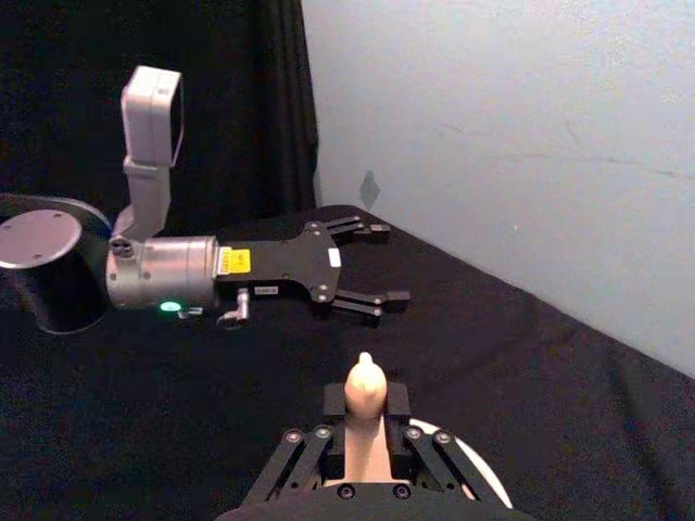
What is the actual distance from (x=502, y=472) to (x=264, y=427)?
0.19 meters

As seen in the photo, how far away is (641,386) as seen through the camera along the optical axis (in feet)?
1.23

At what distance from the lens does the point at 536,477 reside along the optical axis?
30.5 cm

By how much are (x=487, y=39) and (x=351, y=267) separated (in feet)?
1.10

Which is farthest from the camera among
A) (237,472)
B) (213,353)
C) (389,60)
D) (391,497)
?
(389,60)

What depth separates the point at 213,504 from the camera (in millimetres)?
292

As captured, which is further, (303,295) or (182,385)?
(182,385)

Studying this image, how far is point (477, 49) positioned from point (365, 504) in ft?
1.77

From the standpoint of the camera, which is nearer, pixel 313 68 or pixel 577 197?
pixel 577 197

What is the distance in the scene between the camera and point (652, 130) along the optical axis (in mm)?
372

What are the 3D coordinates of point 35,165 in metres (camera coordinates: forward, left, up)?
(0.770, 0.563, 0.174)

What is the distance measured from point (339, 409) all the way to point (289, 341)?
0.33 meters

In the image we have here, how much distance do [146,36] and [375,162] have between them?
0.48 m

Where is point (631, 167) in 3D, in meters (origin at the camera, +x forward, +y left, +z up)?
(0.394, -0.267, 0.087)

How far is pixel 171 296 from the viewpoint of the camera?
1.033ft

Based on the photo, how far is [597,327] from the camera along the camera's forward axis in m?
0.46

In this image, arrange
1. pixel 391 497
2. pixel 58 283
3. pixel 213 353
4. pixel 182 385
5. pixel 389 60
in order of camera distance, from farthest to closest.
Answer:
1. pixel 389 60
2. pixel 213 353
3. pixel 182 385
4. pixel 58 283
5. pixel 391 497

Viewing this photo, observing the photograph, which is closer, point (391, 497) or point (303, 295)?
point (391, 497)

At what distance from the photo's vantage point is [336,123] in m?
0.85

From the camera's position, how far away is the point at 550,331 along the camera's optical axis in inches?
17.85

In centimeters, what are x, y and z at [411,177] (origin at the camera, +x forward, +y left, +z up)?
(68.5, -10.5, 13.4)

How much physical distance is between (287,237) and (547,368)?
46.1 centimetres

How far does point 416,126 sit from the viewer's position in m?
0.64
